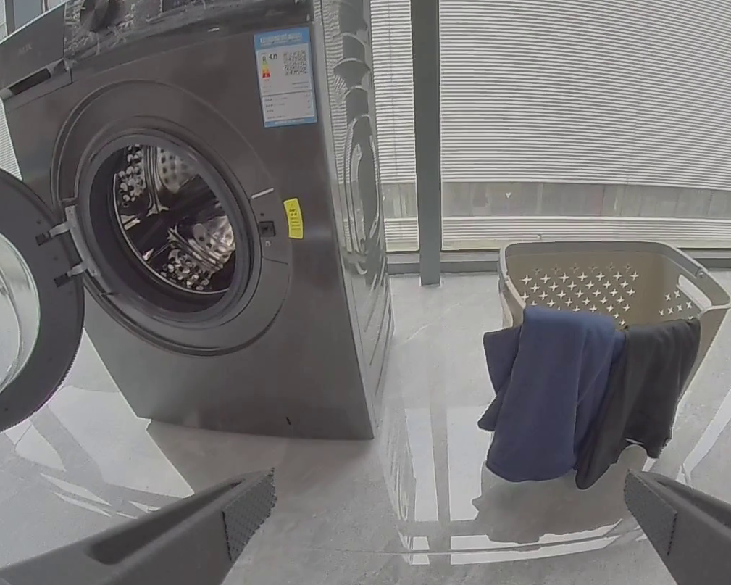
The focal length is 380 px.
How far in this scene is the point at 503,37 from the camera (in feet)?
2.959

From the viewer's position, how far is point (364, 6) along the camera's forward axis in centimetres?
56.9

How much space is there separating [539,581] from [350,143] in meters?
0.728

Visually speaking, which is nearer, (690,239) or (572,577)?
(572,577)

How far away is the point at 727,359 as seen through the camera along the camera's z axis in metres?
0.724

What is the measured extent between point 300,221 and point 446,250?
2.880ft

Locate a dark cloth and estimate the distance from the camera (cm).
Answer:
(649,383), 44.7 cm

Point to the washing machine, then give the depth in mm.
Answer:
[324,208], 482 mm

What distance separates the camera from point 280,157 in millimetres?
456

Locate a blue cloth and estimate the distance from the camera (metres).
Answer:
(548, 388), 0.465 metres

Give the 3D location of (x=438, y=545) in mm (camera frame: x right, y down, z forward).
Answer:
(104, 416, 540)

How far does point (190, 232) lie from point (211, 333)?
0.295m

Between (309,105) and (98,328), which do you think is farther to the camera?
(98,328)

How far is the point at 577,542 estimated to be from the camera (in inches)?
19.02

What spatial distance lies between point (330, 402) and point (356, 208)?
34.9 cm

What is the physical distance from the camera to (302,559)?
55.4 centimetres

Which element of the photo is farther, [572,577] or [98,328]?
[98,328]

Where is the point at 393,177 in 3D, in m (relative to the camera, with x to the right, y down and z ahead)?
(0.080, -0.364, 1.160)

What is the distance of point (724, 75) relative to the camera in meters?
0.789

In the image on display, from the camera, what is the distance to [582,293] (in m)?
0.684
